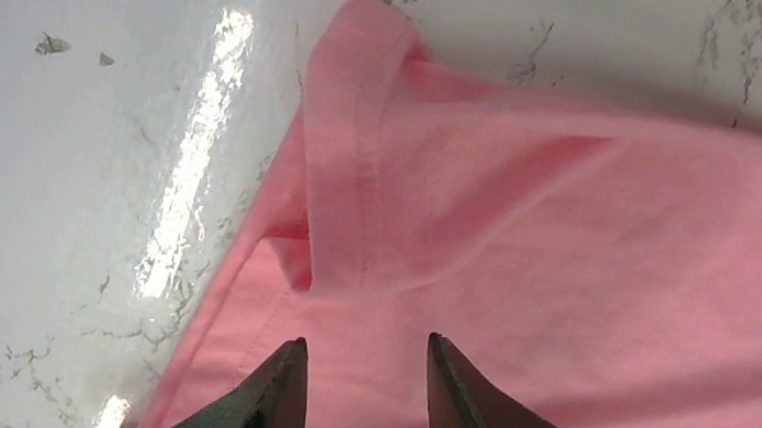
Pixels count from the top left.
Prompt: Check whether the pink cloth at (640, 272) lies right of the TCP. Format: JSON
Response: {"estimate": true}

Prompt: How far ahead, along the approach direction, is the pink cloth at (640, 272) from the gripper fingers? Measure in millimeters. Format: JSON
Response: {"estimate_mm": 52}

